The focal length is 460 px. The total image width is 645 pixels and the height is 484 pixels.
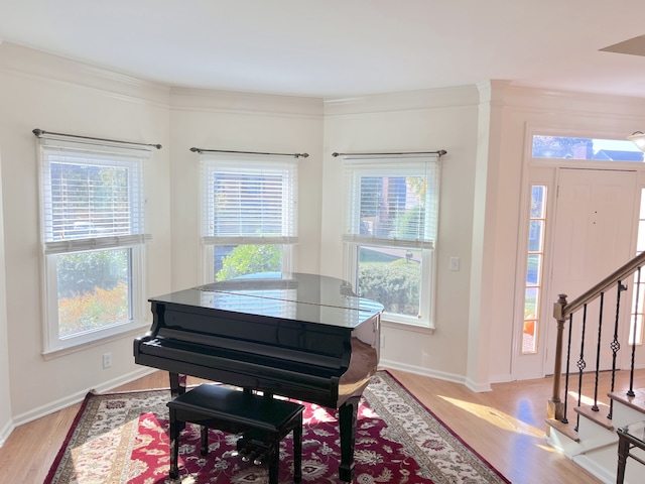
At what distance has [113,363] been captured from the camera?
12.8ft

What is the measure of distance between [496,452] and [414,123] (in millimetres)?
2743

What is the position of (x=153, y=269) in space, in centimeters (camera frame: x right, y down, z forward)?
(-153, 25, 421)

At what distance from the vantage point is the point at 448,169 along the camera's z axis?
4.11 m

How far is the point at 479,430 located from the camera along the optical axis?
3307 millimetres

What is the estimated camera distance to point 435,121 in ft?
13.5

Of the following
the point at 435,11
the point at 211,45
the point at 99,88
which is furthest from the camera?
the point at 99,88

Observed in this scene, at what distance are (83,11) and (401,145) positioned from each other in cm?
272

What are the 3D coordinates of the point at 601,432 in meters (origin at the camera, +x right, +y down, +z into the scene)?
(1.69, 1.15, 2.81)

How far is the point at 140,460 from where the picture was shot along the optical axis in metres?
2.79

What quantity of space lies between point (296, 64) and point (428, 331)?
8.49 feet

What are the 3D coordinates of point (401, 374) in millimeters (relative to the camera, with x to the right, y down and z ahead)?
(745, 1248, 4359)

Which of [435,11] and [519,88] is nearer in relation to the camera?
[435,11]

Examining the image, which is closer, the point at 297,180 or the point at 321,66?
the point at 321,66

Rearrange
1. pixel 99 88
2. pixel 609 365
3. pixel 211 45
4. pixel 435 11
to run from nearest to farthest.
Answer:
pixel 435 11 < pixel 211 45 < pixel 99 88 < pixel 609 365

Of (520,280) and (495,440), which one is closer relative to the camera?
(495,440)

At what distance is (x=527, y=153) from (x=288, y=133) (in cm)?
222

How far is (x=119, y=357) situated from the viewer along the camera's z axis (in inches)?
156

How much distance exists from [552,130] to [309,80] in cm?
220

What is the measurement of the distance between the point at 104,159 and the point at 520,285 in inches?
146

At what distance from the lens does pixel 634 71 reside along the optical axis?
339cm

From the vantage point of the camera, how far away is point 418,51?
10.1 feet

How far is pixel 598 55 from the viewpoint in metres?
3.06
